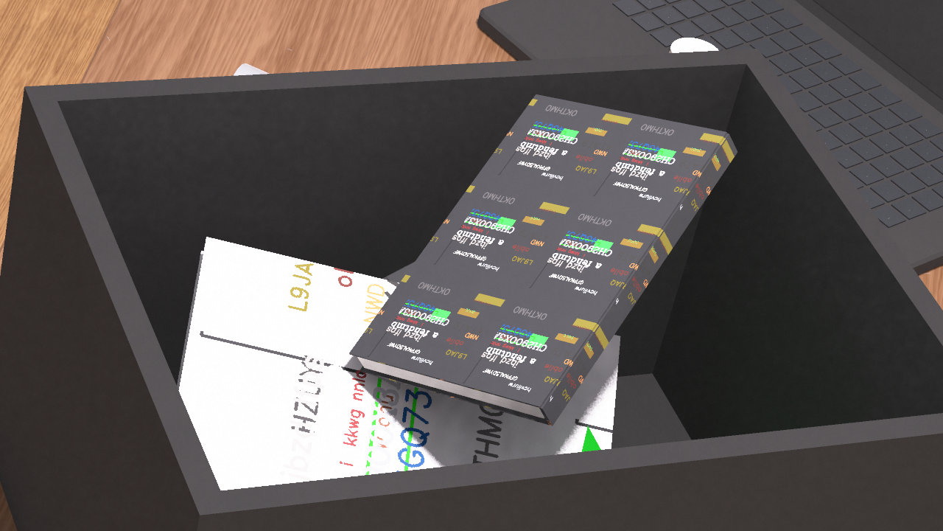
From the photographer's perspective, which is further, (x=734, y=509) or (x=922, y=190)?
(x=922, y=190)

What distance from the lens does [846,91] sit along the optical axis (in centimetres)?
198.8

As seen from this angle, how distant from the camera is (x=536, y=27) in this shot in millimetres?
1977

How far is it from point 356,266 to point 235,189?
0.313 ft

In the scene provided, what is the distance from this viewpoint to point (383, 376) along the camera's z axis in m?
1.465

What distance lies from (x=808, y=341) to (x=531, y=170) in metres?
0.178

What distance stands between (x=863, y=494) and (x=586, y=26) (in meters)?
0.655

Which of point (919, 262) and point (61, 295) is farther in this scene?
point (919, 262)

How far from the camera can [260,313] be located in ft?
4.846

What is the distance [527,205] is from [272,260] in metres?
0.129

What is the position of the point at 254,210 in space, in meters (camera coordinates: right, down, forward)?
(-0.111, -0.028, 1.547)

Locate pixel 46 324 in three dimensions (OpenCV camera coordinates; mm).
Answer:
(-204, 28, 1456)

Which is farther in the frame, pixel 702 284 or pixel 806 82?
pixel 806 82

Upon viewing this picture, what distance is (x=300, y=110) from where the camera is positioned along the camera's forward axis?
1.515 metres

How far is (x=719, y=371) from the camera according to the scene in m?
1.657

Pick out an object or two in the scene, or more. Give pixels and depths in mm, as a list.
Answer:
- book (544,257): 1457 mm

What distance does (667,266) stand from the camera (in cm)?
168.1

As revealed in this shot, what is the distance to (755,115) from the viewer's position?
1597 mm
